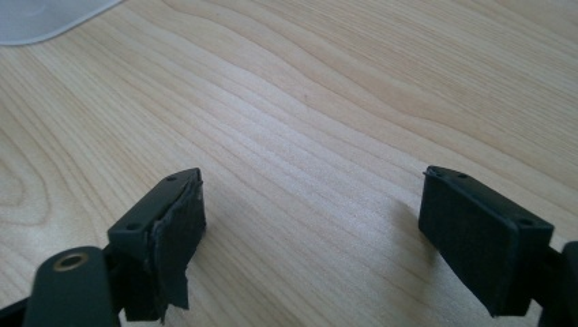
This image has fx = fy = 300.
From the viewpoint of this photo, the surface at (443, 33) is 16 centimetres away.
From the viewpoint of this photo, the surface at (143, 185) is 12 centimetres away.
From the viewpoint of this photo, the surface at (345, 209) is 11 centimetres away.
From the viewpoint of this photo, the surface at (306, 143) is 12 centimetres away.
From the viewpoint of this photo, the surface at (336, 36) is 16 centimetres away.
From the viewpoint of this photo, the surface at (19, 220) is 11 centimetres away.
